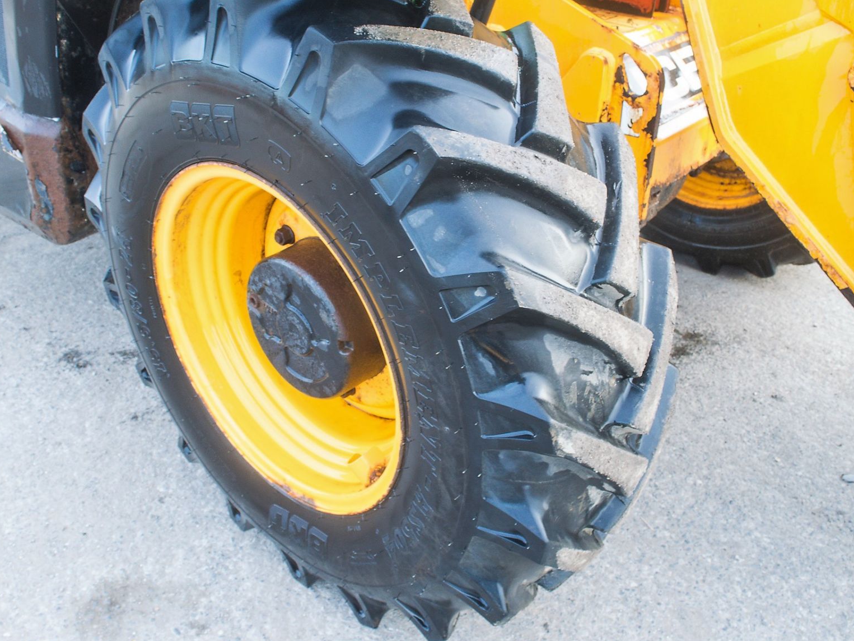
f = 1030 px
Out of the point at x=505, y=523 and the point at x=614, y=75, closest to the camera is the point at x=505, y=523.
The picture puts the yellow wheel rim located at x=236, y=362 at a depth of 1.69 m.
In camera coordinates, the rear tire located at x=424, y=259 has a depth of 1.18 m.
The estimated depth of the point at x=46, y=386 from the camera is 2.06 m.
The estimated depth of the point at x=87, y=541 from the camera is 1.72 m.
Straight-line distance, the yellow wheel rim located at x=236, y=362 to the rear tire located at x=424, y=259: 0.61 m.
